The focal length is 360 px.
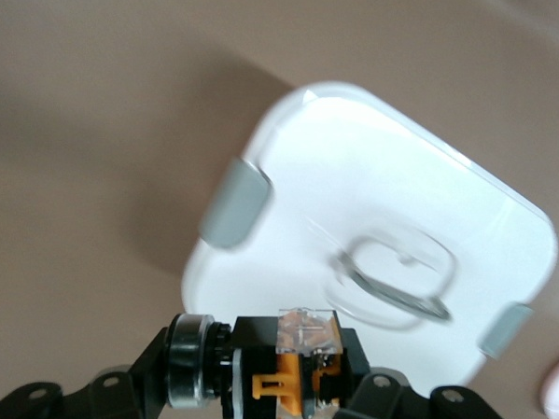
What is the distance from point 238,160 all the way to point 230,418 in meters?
0.178

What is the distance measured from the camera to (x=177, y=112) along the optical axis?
1.245 ft

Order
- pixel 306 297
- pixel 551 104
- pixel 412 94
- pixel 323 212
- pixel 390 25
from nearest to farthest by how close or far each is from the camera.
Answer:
pixel 323 212 → pixel 306 297 → pixel 390 25 → pixel 412 94 → pixel 551 104

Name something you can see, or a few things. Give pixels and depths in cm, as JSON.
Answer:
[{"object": "orange switch", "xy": [290, 369], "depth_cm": 12.2}]

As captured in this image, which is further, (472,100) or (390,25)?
(472,100)

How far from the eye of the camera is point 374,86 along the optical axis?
41.4 centimetres

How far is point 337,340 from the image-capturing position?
5.14 inches

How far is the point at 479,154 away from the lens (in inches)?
18.56

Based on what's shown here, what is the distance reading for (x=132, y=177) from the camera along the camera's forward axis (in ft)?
1.283

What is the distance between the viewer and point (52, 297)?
414 mm

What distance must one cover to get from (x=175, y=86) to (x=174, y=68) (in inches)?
0.66

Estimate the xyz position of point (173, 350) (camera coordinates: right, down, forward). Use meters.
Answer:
(-0.038, 0.051, 0.128)

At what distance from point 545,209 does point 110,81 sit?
1.951 ft

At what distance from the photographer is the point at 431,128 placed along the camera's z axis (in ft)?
1.461

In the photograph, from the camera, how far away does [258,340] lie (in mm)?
127

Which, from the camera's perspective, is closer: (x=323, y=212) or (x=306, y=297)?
(x=323, y=212)

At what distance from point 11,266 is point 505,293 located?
52.0 centimetres

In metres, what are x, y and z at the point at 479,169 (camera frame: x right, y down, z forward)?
(0.168, -0.034, 0.303)
